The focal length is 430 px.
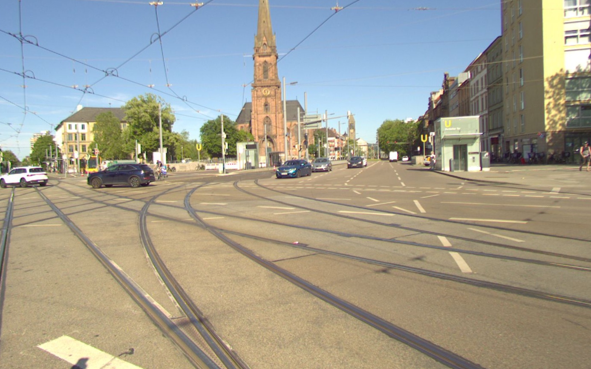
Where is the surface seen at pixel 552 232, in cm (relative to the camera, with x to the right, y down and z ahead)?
(501, 90, 895)

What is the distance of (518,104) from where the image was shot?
177 feet

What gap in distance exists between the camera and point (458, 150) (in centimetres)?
3570

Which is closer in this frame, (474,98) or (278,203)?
(278,203)

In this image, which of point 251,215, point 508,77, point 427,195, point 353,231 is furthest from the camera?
point 508,77

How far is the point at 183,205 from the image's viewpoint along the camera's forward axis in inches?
629

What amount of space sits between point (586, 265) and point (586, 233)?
9.22ft

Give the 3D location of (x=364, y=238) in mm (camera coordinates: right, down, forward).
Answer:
(1311, 1029, 8499)

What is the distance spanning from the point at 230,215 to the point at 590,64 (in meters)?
46.4

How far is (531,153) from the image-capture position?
165 feet

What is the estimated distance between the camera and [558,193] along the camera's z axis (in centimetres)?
1797

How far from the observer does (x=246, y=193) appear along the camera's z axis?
2208 centimetres

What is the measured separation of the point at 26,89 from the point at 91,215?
1049cm

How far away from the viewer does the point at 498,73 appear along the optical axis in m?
62.3

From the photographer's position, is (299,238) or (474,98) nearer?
(299,238)

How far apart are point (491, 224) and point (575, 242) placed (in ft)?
7.54

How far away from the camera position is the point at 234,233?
9.40 metres

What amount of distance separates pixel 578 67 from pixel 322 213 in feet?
144

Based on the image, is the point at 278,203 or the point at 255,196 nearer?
the point at 278,203

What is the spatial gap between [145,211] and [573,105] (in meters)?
45.6

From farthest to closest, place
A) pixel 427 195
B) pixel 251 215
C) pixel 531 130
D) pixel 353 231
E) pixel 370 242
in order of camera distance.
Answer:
pixel 531 130, pixel 427 195, pixel 251 215, pixel 353 231, pixel 370 242

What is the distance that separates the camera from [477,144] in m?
35.1

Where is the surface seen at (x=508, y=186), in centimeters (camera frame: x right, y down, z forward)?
(1031, 7, 2193)
